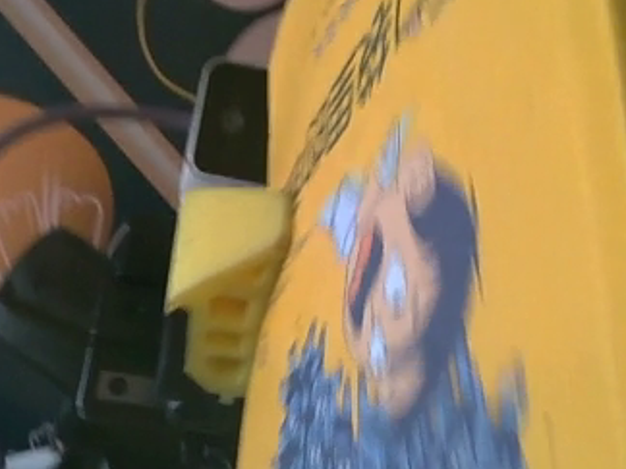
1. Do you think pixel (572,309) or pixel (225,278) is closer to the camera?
pixel (572,309)
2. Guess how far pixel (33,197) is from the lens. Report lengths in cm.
75.3 cm
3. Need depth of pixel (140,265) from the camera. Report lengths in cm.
24.4 cm
